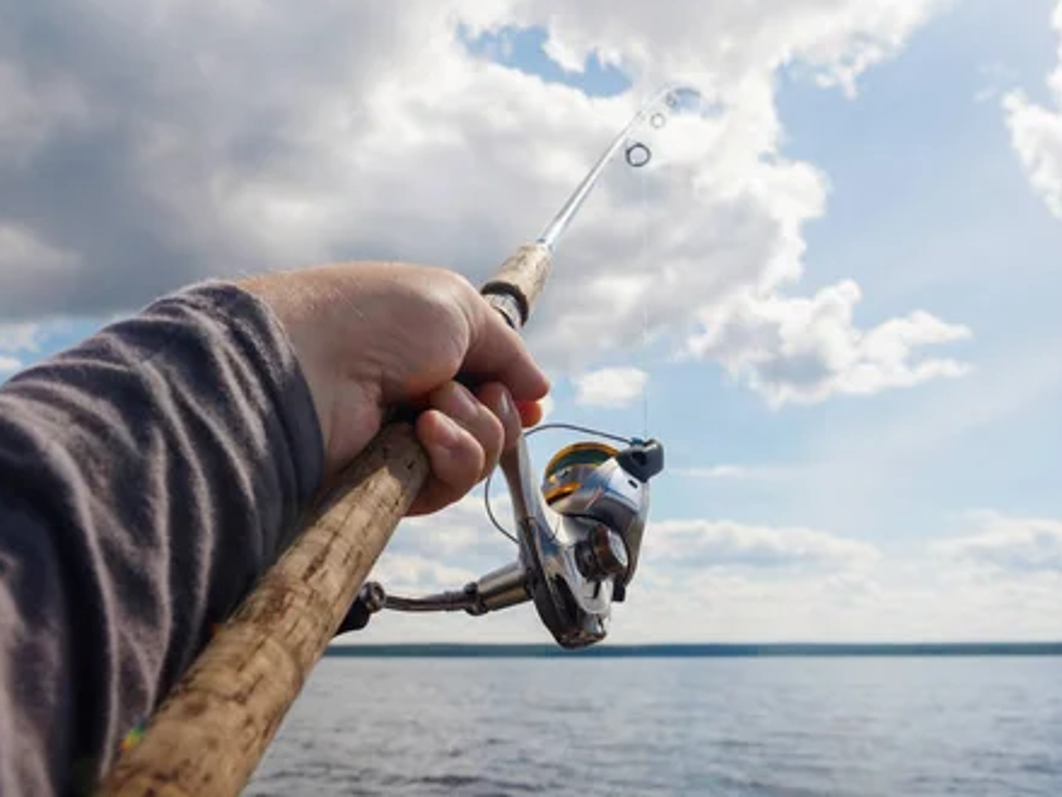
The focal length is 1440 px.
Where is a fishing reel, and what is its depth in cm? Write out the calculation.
Pixel: (556, 539)
Opposite edges: (341, 631), (662, 464)
Size in the image = √((662 - 341)² + (631 - 464)²) = 362 px
True size ≈ 12.5 cm
Depth = focal length × true size / size in the image = 1440 × 12.5 / 362 = 49.7 cm
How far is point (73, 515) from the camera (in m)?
0.228
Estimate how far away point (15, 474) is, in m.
0.227
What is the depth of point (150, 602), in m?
0.237
